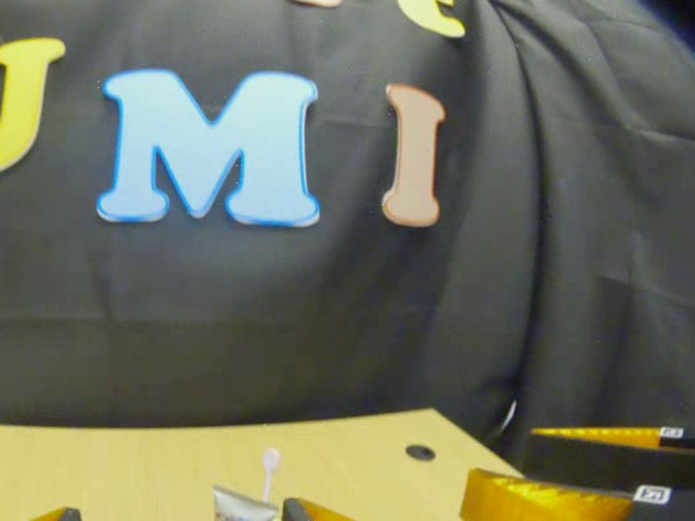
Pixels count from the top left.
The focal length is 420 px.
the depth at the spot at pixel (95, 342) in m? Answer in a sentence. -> That's 0.616 m.
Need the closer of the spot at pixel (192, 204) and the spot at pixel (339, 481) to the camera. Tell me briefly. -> The spot at pixel (339, 481), by the look of it.
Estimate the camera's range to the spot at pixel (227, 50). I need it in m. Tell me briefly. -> Looks like 0.694 m.
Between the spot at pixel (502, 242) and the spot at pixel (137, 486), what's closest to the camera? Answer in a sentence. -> The closer one is the spot at pixel (137, 486).
